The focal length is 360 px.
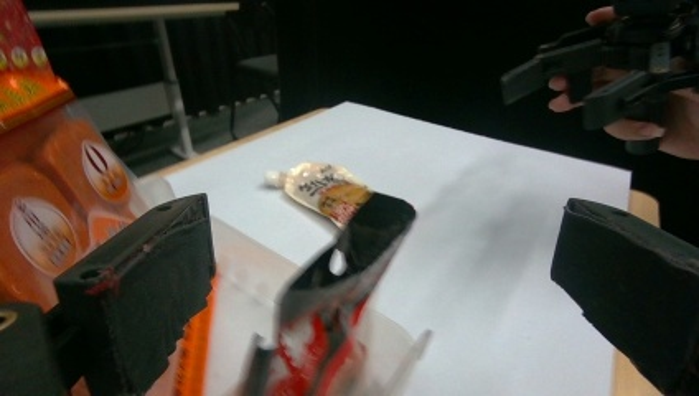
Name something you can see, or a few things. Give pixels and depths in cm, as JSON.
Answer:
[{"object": "orange pack", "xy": [50, 190], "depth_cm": 16.7}, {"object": "pouch", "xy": [325, 190], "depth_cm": 41.6}, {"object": "sachet", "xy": [330, 304], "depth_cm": 12.3}]

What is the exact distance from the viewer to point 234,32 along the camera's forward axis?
2.324 m

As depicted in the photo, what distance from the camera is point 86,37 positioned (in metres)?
1.574

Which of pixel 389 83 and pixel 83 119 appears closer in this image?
pixel 83 119

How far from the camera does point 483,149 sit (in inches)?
22.45

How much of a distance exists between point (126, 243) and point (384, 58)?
1.388 metres

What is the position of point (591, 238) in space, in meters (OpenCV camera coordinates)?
(0.053, 0.009, 0.078)

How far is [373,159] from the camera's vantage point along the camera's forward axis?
1.730 ft

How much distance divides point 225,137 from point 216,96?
1.573 ft

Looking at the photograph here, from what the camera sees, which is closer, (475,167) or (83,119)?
(83,119)

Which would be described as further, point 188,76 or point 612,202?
point 188,76

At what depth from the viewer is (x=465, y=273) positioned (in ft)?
1.087

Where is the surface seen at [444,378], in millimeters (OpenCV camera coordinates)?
(64, 123, 243)

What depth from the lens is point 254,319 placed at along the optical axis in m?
0.280

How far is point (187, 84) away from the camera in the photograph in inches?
88.13

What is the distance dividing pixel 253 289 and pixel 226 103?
2459 millimetres

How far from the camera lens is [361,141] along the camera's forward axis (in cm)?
58.1

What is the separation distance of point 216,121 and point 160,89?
25.54 inches
